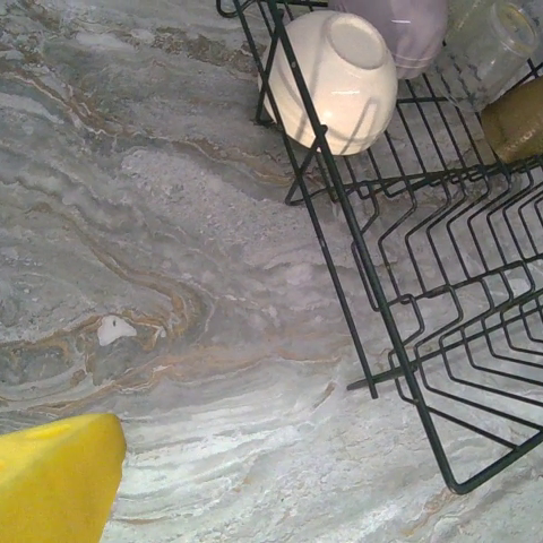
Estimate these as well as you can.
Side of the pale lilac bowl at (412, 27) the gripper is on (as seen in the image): left
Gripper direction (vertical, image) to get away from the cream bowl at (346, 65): down.
